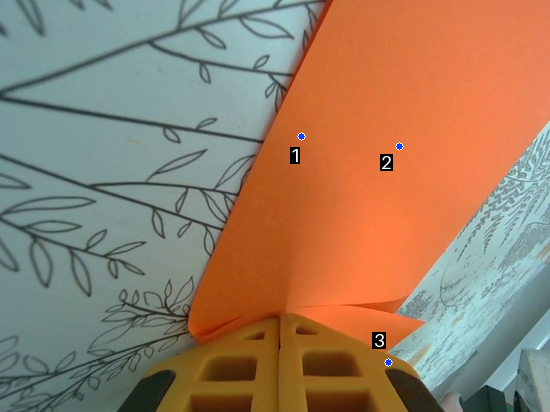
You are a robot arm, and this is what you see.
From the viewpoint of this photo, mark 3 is 65 millimeters away.
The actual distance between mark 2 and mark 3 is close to 49 millimeters.
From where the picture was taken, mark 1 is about 61 millimeters away.
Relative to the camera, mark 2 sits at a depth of 83 millimeters.
